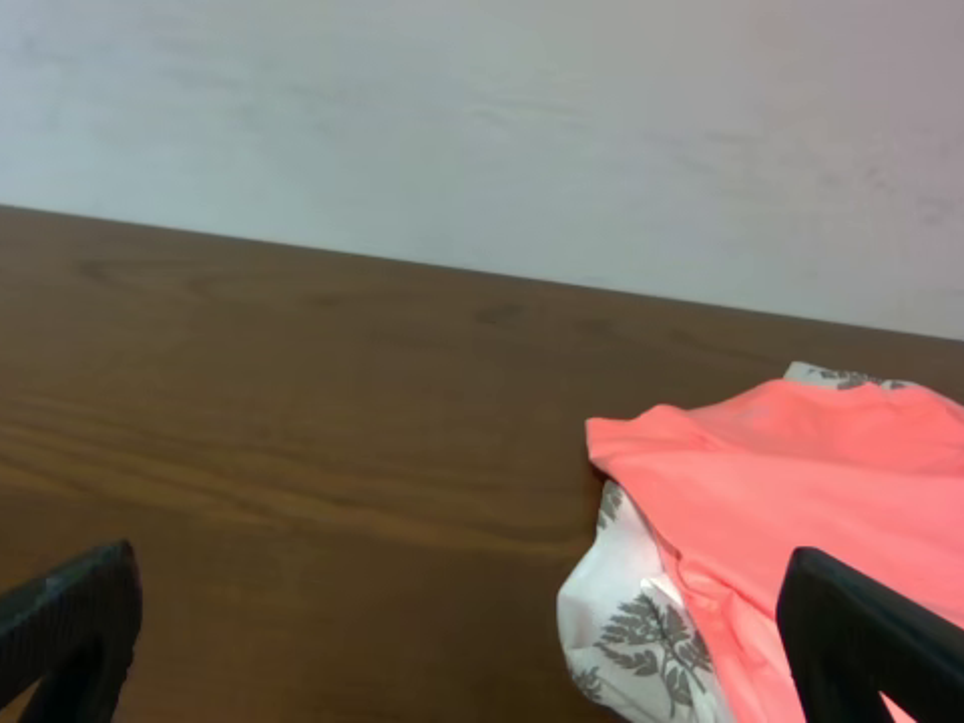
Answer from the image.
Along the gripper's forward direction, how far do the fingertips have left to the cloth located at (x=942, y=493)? about 21 cm
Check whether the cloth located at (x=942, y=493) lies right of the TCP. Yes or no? yes
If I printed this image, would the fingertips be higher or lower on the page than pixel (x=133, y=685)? higher
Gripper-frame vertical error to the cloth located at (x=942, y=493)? down: 13 cm
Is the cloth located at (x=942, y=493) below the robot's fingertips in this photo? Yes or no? no
